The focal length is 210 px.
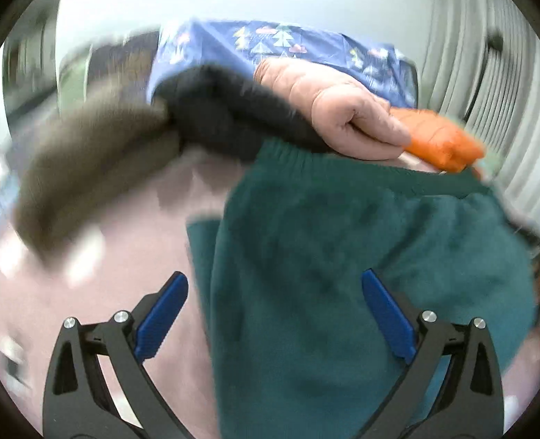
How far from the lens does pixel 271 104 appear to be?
0.731 ft

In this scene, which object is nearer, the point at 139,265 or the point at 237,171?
the point at 139,265

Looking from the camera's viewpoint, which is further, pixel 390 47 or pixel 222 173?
pixel 390 47

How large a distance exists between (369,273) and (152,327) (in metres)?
0.104

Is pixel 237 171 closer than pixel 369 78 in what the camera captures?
Yes

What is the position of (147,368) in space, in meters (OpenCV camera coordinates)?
(-0.082, 0.101, 0.098)

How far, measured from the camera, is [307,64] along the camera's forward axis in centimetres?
28.6

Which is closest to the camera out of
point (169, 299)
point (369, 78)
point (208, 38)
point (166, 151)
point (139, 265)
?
point (169, 299)

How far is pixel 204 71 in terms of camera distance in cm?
16.8

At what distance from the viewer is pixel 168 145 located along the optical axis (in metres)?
0.230

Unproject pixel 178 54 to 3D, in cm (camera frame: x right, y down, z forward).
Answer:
(-42.2, -74.6, 68.5)

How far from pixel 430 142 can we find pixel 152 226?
48.0cm

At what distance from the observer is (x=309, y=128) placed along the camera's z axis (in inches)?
10.33

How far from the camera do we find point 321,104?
0.780 feet

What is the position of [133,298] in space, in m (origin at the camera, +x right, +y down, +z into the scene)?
(-0.107, 0.062, 0.132)

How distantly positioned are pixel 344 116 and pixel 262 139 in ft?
0.349

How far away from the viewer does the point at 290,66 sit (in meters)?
0.296

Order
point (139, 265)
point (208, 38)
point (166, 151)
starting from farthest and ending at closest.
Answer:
point (208, 38) → point (166, 151) → point (139, 265)

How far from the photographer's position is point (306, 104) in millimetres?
258

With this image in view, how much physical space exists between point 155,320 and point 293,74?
357 mm

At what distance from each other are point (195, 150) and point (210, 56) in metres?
0.801

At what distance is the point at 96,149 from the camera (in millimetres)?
157

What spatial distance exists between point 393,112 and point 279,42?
27.14 inches
